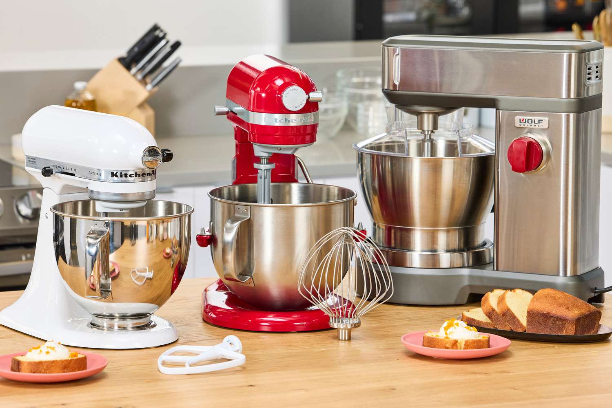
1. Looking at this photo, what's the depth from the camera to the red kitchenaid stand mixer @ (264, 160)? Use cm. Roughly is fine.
About 203 cm
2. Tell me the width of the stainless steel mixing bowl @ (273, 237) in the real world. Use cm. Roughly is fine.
About 22 cm
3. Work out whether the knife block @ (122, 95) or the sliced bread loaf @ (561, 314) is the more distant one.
The knife block
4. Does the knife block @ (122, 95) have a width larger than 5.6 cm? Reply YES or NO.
YES
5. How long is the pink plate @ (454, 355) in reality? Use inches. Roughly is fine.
About 6 in
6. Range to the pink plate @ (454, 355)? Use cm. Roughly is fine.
About 187 cm
